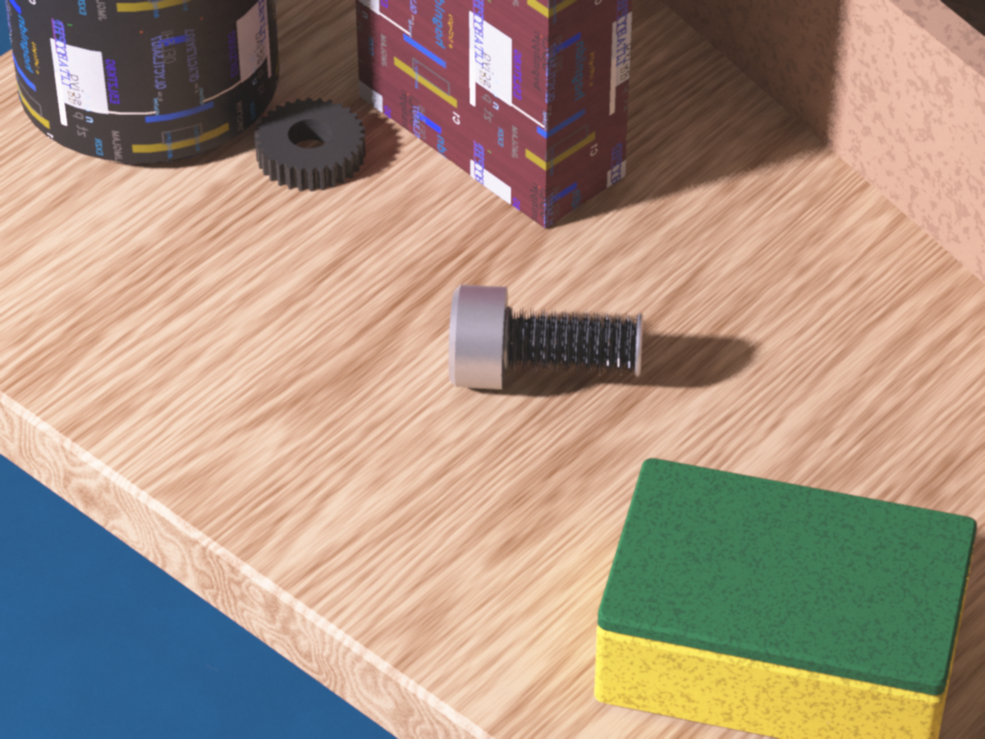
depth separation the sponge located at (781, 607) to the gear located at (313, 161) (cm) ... 17
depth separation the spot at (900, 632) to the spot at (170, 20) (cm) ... 14
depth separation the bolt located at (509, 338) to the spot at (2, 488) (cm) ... 121
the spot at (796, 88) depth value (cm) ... 103
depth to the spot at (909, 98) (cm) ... 97
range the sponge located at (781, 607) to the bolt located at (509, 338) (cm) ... 14
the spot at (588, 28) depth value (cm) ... 96
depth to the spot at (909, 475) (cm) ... 93
